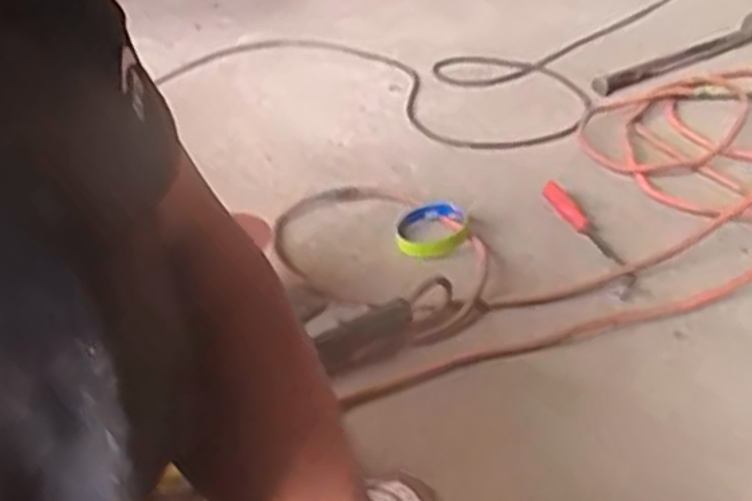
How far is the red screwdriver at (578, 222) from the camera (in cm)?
100.2
